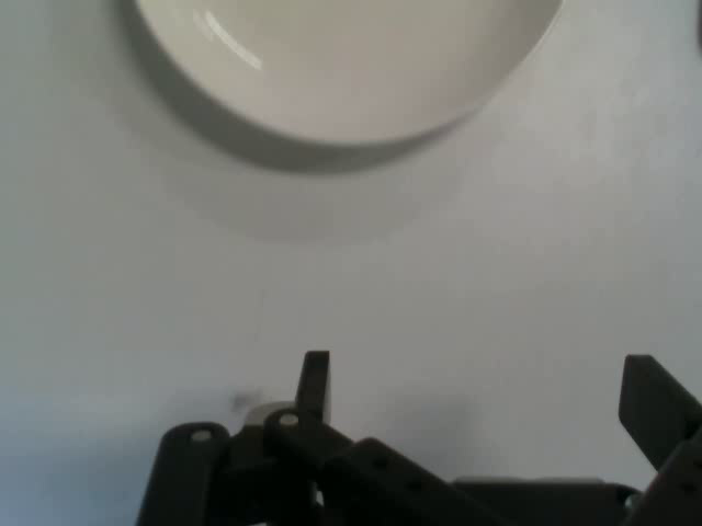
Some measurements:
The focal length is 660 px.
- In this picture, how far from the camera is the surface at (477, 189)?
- ~0.285m.
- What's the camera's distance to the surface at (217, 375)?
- ~0.281m.
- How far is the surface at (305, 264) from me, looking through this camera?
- ~0.282m.
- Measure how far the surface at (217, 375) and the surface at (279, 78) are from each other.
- ~0.125m.
